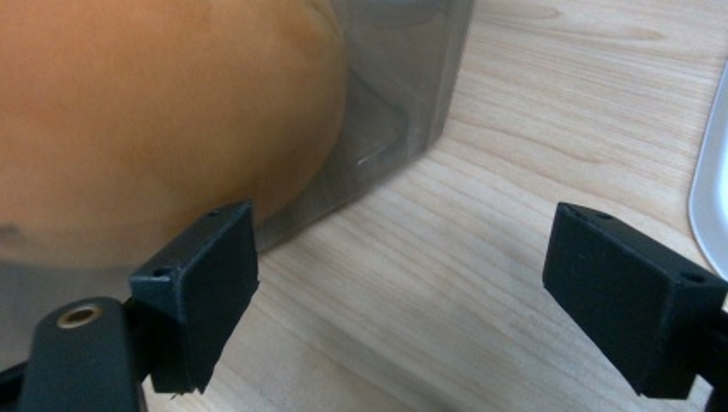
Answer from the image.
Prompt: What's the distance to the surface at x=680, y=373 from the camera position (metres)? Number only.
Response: 0.061

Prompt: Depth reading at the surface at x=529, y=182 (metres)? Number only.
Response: 0.146

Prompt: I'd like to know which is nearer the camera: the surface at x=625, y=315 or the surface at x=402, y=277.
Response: surface at x=625, y=315

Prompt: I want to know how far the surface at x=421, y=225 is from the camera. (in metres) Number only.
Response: 0.140

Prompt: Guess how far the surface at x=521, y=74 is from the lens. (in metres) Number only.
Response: 0.180

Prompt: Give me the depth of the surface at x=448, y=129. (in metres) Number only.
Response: 0.165

